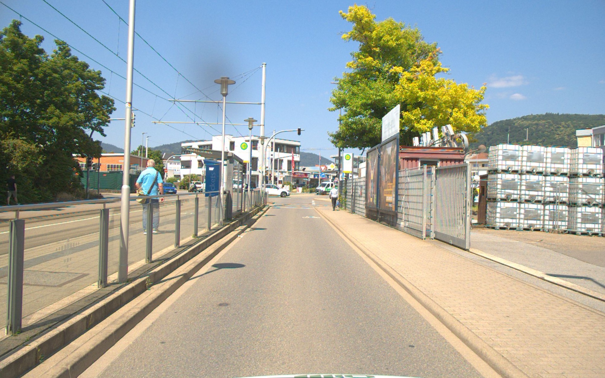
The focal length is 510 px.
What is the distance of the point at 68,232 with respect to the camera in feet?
46.4

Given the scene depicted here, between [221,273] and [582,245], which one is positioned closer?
[221,273]

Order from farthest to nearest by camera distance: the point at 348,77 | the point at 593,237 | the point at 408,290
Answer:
the point at 348,77
the point at 593,237
the point at 408,290

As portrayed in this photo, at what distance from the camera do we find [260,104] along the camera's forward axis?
38.4 metres

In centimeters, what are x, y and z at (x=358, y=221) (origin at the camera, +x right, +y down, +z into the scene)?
(227, 149, 2256)

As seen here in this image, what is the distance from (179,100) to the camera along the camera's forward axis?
38196mm

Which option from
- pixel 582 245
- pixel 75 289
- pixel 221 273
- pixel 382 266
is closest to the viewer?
pixel 75 289

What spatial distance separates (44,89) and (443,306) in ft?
118

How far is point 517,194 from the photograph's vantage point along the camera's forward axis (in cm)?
2122

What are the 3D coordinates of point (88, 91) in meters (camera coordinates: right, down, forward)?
(-17.40, -7.13, 40.41)

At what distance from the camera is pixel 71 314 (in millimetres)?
4997

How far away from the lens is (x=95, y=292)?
19.6 feet

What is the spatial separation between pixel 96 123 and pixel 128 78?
1537 inches

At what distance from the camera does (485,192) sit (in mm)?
23350

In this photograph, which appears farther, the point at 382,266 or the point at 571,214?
the point at 571,214

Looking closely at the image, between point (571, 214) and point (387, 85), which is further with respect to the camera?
point (387, 85)

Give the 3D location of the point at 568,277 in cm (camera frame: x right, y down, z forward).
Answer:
(454, 152, 884)

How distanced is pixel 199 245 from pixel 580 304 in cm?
736

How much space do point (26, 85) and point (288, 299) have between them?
3272 cm

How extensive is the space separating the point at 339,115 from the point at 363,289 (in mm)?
27671

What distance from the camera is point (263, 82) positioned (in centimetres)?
3820

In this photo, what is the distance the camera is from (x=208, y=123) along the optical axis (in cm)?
3822

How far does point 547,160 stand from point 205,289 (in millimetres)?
18066
